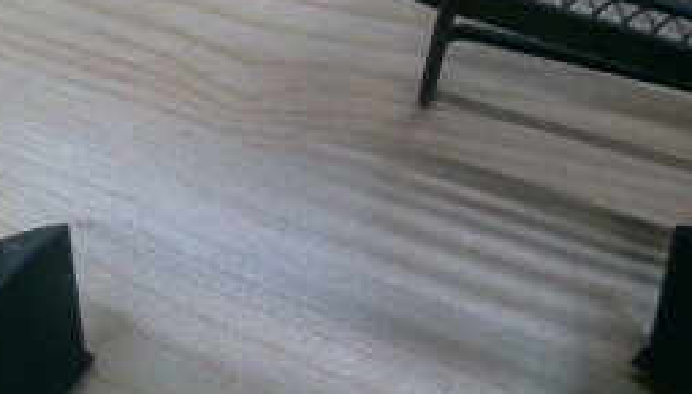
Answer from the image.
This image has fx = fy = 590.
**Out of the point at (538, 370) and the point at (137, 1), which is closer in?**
the point at (538, 370)

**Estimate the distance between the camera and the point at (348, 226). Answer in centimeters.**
10.6 centimeters

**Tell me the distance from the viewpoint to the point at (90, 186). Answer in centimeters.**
10.8 centimeters

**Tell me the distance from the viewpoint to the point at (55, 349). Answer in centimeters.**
7.4 centimeters

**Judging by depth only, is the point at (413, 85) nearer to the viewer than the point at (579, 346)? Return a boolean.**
false

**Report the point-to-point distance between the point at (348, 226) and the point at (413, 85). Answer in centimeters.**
3.5 centimeters

